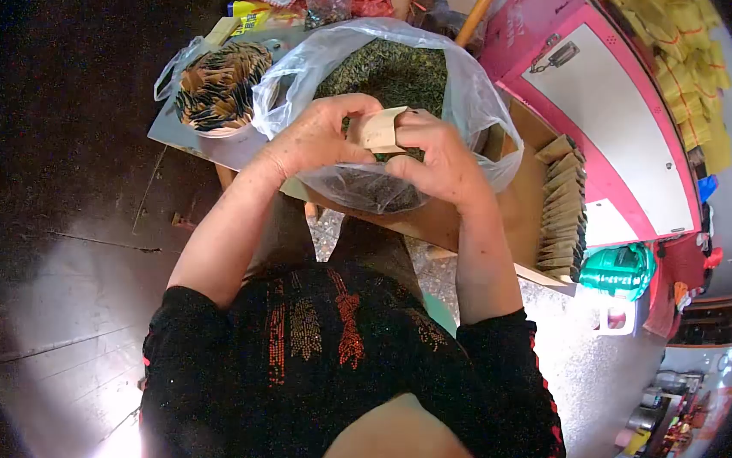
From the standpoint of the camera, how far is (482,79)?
1.014ft

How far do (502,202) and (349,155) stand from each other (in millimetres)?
357

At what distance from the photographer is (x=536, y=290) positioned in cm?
114.7

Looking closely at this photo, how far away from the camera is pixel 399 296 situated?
408 mm

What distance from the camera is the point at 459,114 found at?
1.189 feet

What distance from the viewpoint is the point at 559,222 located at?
46.9 cm

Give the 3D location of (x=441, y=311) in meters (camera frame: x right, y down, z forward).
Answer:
(0.171, 0.188, 0.565)

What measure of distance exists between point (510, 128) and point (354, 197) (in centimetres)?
25.0

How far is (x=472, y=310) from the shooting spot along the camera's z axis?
1.023 feet

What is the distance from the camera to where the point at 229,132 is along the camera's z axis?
33.3 cm

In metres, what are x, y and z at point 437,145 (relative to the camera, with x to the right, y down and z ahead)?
(0.067, -0.078, 0.234)

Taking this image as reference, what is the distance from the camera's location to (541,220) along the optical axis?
20.40 inches

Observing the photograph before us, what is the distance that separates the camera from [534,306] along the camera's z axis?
1.16 metres

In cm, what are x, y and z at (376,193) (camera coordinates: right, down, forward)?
(1.4, -5.1, 37.9)
